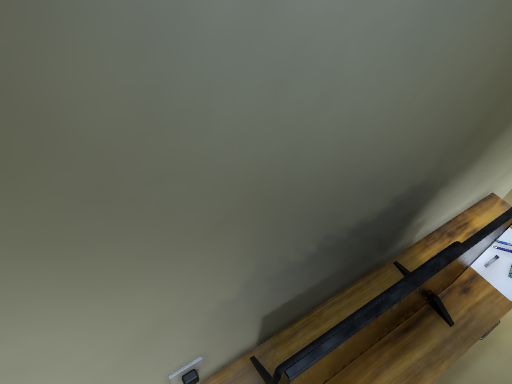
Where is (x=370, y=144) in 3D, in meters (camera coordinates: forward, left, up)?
(0.572, -0.188, 0.078)

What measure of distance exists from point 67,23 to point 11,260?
0.224 meters

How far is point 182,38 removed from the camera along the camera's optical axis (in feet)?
0.894

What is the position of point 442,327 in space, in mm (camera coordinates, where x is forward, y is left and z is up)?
(1072, -574, -417)

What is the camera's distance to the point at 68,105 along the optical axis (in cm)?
25.8

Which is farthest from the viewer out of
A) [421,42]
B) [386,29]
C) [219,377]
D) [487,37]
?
[219,377]

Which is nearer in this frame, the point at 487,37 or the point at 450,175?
the point at 487,37

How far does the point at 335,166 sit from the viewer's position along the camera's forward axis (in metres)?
0.554

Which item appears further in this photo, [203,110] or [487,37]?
[487,37]

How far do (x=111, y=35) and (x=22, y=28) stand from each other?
5.2cm

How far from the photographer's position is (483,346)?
1494mm

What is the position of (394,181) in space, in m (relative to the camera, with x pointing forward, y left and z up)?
(0.750, -0.298, 0.023)

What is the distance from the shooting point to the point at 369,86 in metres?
0.460

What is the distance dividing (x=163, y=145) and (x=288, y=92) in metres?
0.148

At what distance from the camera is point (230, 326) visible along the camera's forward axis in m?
0.777

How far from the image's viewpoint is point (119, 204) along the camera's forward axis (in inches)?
13.81

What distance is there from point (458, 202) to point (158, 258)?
46.81 inches

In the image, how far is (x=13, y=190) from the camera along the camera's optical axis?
27.8cm

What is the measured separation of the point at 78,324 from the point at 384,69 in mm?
515

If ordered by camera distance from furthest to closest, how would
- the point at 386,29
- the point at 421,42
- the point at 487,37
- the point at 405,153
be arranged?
the point at 405,153
the point at 487,37
the point at 421,42
the point at 386,29

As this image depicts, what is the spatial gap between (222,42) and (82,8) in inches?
4.33

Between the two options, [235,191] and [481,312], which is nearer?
[235,191]

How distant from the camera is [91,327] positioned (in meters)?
0.469
